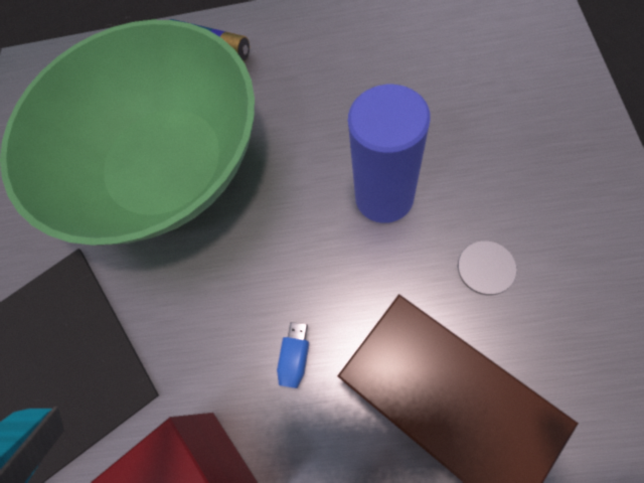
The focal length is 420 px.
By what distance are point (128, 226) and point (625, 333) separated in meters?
0.225

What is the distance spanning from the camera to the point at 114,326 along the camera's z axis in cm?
19.7

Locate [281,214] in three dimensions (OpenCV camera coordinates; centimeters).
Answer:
(-2.0, -1.3, 21.0)

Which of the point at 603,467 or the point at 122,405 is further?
the point at 122,405

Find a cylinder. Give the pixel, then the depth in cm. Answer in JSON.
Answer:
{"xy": [387, 149], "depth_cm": 14.2}

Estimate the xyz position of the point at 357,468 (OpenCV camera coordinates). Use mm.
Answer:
(14, 91, 167)

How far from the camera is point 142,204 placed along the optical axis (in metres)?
0.216

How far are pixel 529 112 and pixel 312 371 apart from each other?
0.551ft

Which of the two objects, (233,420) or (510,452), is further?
(233,420)

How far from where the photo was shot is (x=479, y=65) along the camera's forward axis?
0.227 metres

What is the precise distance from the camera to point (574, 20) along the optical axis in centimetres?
23.0

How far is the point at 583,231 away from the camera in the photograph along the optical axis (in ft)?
0.620

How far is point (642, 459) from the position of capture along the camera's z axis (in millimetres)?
157

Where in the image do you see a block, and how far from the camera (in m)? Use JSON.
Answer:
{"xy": [456, 400], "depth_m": 0.138}

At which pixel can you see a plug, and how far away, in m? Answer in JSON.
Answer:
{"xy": [293, 356], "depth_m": 0.177}

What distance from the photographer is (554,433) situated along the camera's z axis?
0.132m

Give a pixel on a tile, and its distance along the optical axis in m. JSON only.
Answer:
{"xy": [68, 360], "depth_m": 0.194}

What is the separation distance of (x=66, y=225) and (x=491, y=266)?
0.627 ft

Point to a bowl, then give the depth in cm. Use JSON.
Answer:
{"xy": [128, 133], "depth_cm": 23.3}

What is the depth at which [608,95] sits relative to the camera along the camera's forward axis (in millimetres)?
211

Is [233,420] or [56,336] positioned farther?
[56,336]

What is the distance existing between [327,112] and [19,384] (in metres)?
0.201

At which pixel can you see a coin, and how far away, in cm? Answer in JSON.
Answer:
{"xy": [487, 268], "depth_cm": 18.6}
